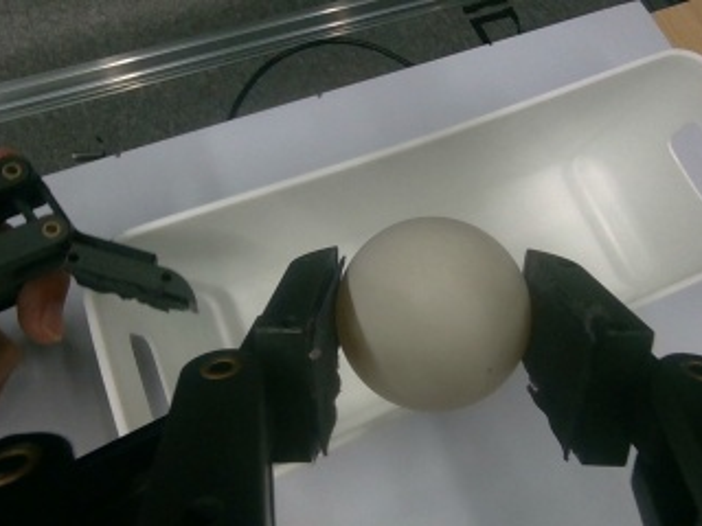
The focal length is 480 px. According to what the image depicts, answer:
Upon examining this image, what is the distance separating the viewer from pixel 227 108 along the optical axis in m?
1.106

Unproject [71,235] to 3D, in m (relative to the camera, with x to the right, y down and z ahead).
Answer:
(-0.085, -0.008, 0.151)

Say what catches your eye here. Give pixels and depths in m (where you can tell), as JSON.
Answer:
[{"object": "white ball", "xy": [431, 314]}, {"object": "bin", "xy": [621, 121], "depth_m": 0.248}]

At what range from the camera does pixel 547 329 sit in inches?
3.47

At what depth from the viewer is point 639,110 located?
237mm

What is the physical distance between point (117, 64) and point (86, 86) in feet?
0.277

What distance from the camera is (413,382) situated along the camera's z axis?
3.50 inches

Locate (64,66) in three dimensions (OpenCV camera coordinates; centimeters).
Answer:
(-64.1, -44.3, 111.2)

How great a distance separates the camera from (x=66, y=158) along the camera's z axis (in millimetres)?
1066

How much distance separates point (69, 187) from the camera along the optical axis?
0.948ft

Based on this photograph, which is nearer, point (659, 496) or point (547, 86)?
point (659, 496)

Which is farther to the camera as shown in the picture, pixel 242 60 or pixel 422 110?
pixel 242 60

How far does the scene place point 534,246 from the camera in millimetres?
275

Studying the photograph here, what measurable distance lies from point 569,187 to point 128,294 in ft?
0.814

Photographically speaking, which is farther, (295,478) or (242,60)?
(242,60)

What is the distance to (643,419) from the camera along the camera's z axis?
0.071 metres

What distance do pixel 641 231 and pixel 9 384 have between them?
35.5cm

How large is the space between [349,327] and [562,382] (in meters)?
0.040
